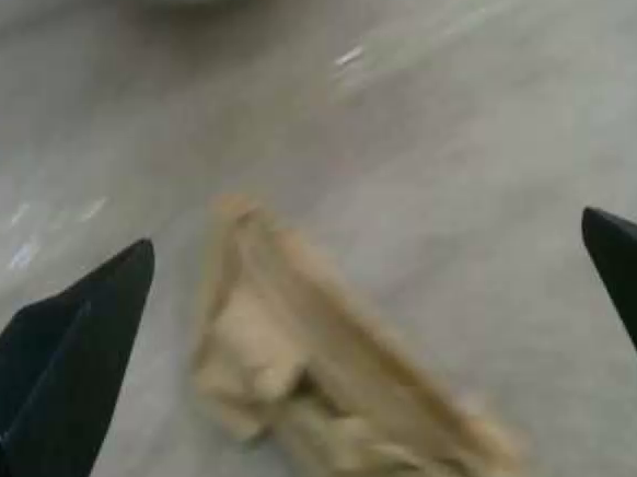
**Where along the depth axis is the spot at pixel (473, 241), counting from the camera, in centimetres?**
28.8 cm

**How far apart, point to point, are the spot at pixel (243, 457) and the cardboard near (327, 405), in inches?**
1.5 in

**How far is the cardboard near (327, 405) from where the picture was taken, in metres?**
0.234 m

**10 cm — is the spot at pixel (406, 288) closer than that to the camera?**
No

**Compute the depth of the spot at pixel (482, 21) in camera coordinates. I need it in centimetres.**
37.7 cm

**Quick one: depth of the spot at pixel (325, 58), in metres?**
0.354 m

